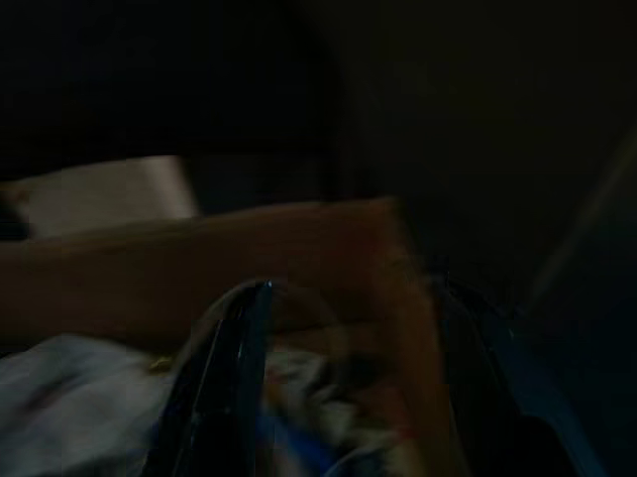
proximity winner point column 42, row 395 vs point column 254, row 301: point column 254, row 301
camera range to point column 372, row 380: 403 millimeters
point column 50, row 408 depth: 315 millimeters
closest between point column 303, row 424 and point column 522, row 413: point column 522, row 413
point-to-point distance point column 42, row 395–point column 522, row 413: 377 millimeters
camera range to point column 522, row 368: 73 millimeters
